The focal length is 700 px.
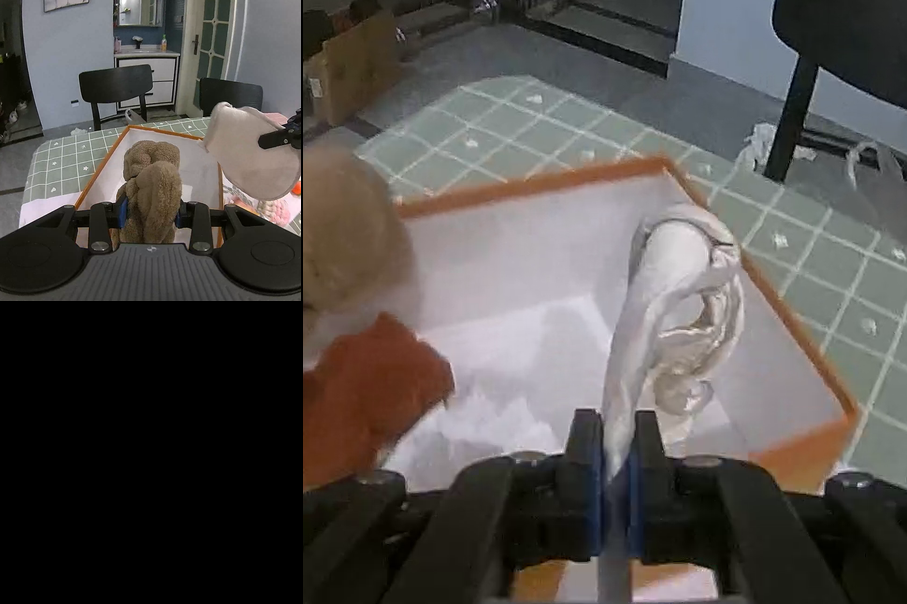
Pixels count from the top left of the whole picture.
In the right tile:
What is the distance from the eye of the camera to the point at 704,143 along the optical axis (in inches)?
76.55

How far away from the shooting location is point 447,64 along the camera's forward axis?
7.214ft

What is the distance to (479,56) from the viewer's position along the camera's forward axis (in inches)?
88.28

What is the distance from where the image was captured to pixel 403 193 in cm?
57.7

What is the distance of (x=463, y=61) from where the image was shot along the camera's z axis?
2.220 m

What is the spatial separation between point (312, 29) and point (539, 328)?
1.999m

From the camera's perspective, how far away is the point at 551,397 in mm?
443

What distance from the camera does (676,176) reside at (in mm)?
436

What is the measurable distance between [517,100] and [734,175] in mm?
234

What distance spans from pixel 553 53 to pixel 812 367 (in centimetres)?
215.9

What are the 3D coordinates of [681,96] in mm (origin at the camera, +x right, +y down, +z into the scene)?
(237, -639, 2116)

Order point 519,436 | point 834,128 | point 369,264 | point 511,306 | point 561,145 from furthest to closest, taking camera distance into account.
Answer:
1. point 834,128
2. point 561,145
3. point 511,306
4. point 519,436
5. point 369,264

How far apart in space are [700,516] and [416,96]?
7.050 ft

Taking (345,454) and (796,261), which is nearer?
(345,454)

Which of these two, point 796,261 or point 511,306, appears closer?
point 511,306

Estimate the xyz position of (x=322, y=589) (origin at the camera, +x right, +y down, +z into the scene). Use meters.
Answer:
(-0.028, 0.029, 0.061)

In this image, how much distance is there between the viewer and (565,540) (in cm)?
9.8
